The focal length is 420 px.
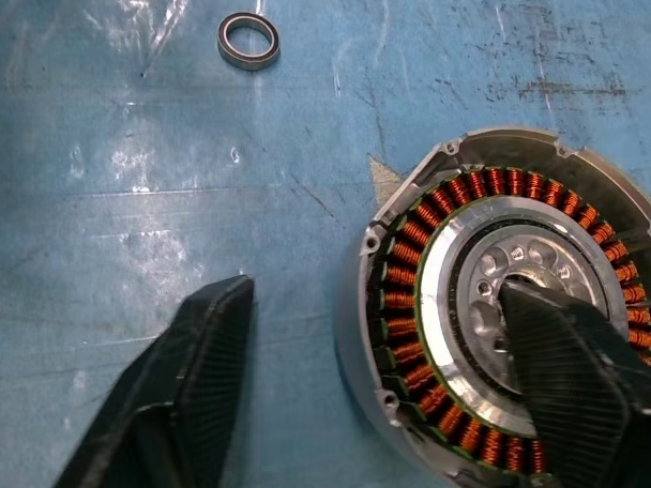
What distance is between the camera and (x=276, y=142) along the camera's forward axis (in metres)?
0.131

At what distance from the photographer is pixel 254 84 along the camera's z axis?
0.136 metres

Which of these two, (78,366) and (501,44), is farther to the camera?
(501,44)

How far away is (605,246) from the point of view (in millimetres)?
111

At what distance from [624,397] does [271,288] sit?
0.270 ft

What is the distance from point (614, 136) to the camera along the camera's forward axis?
17.3 centimetres

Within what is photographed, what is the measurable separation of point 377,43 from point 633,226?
0.336ft

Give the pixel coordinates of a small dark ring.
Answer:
(250, 39)

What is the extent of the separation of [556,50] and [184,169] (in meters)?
0.163

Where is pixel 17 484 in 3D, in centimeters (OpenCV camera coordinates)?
(-6.8, 5.3, 9.2)

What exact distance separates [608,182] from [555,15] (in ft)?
0.381

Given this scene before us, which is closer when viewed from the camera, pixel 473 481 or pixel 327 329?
pixel 473 481

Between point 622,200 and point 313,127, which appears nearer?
point 622,200

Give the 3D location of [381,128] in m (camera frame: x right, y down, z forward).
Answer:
(0.019, -0.039, 0.144)

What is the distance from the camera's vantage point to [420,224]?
3.97 inches

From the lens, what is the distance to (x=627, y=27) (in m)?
0.198

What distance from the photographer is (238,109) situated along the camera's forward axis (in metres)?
0.131

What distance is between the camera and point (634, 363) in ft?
0.214
